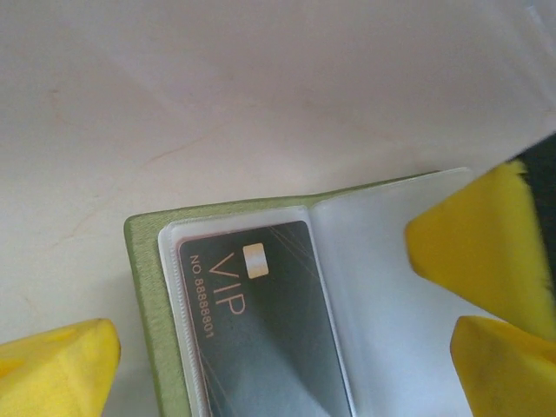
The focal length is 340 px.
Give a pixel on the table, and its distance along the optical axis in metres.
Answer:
(261, 105), 0.160 metres

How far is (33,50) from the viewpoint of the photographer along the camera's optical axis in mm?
136

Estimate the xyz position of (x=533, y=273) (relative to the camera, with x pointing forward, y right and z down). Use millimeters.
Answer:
(63, 48, 12)

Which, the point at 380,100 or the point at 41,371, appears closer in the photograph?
the point at 41,371

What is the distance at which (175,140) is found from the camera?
0.145 m

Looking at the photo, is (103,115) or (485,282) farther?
(103,115)

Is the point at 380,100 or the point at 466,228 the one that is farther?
the point at 380,100

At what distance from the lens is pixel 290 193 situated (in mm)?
156

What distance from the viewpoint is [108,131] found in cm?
13.8

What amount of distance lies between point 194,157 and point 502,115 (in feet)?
0.604

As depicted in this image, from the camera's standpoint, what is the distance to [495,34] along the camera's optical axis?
21.5 centimetres

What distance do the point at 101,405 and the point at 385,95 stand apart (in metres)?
0.178

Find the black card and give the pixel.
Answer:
[261,339]

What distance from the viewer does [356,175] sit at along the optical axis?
0.550ft

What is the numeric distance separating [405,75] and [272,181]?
0.101 metres

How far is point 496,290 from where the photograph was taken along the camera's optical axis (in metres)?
0.066

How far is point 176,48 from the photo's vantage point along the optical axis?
0.503 ft

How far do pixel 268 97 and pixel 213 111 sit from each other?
2.7cm

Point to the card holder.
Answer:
(143, 303)

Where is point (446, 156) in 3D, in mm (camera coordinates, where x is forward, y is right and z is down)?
(186, 92, -28)
